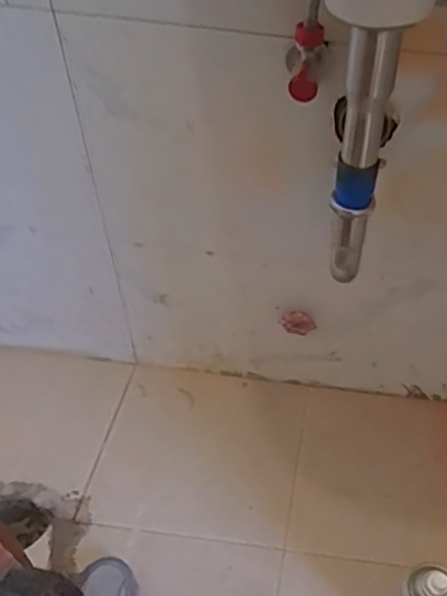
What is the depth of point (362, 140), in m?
0.520
